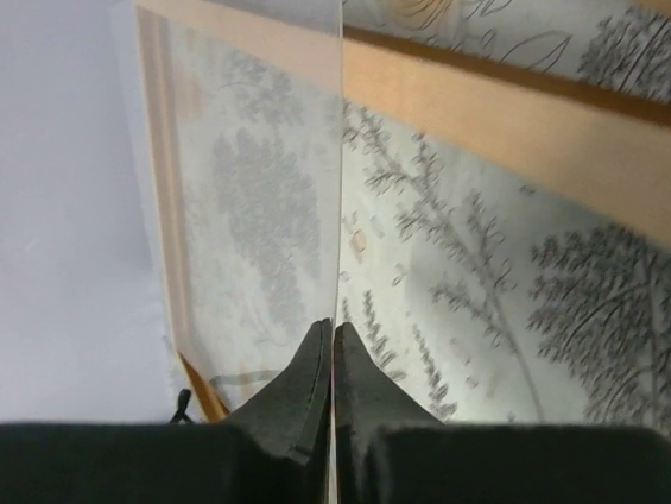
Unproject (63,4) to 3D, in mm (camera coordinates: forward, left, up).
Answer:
(459, 242, 220)

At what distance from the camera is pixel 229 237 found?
1.095ft

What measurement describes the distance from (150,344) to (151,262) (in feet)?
0.426

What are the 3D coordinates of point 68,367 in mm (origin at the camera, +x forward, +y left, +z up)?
(651, 343, -149)

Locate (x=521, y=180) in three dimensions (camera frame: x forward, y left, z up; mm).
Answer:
(118, -43, 16)

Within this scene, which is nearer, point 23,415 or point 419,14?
point 419,14

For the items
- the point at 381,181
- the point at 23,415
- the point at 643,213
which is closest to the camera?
the point at 643,213

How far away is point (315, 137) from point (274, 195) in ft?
0.179

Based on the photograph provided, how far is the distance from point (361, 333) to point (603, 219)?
11.4 cm

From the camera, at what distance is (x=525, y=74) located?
103 mm

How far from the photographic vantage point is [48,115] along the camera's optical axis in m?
0.497

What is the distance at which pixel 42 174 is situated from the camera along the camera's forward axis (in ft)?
1.709

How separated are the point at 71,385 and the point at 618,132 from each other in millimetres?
732

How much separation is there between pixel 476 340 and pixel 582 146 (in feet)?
0.238

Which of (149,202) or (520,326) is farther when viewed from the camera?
(149,202)

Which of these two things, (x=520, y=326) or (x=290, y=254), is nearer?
(x=520, y=326)

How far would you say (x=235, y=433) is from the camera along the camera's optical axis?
3.4cm

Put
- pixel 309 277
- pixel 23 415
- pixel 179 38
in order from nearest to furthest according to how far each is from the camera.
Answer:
1. pixel 309 277
2. pixel 179 38
3. pixel 23 415

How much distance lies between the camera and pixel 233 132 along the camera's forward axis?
0.288 meters

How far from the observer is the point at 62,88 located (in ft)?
1.614

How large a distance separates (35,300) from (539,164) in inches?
24.67

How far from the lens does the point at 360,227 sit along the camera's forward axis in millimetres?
186

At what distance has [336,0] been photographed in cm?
17.0
